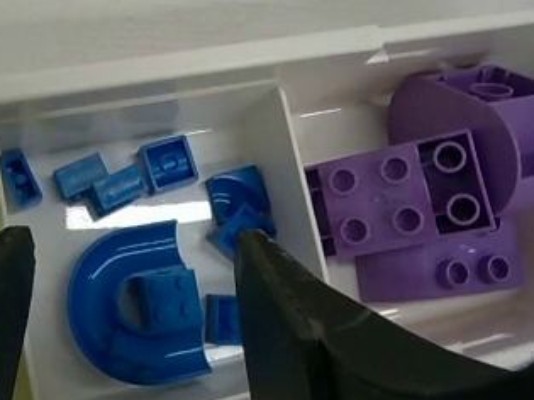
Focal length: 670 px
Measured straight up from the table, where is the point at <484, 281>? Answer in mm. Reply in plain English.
It's 22 millimetres up.

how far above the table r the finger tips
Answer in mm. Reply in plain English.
The tips are 72 millimetres up.

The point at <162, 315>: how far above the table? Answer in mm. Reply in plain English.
It's 26 millimetres up.

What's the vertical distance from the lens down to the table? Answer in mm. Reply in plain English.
The camera is at 220 millimetres.

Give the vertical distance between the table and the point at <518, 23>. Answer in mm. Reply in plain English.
It's 60 millimetres up.

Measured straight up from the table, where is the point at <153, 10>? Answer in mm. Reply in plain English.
It's 0 millimetres up.

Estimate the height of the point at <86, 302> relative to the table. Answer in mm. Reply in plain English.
It's 19 millimetres up.

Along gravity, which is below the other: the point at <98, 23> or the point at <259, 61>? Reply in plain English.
It's the point at <98, 23>.

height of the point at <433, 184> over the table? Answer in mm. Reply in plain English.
Its height is 42 millimetres.

